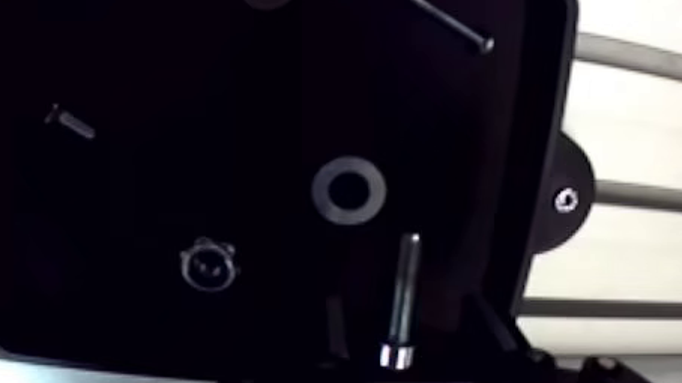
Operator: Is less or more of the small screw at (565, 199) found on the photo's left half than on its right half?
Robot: less
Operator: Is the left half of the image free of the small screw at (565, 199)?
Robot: yes
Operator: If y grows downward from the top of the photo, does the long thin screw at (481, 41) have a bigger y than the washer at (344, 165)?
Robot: no
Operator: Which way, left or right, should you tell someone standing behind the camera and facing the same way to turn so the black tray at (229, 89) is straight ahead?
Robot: left
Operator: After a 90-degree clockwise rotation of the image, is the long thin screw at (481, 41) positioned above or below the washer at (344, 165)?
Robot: below
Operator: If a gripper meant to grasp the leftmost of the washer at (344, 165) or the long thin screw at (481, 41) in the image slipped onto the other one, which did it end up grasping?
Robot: the long thin screw
